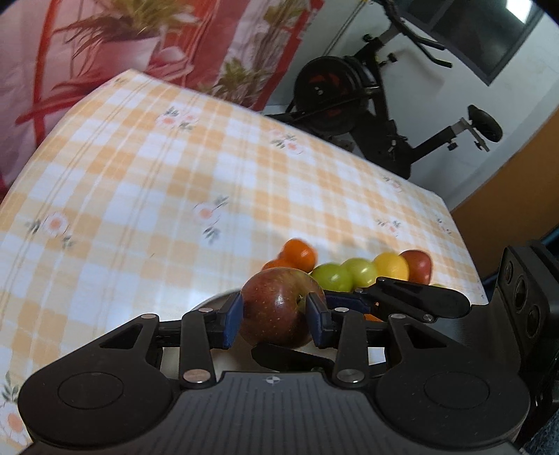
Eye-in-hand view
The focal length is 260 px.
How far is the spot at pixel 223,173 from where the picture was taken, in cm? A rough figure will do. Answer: 33
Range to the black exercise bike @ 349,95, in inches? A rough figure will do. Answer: 46
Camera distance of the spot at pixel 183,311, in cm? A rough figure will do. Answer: 21
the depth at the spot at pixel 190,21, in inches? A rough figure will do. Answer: 16
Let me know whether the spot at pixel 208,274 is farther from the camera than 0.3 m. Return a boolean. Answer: false
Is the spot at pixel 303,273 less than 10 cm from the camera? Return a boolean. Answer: false
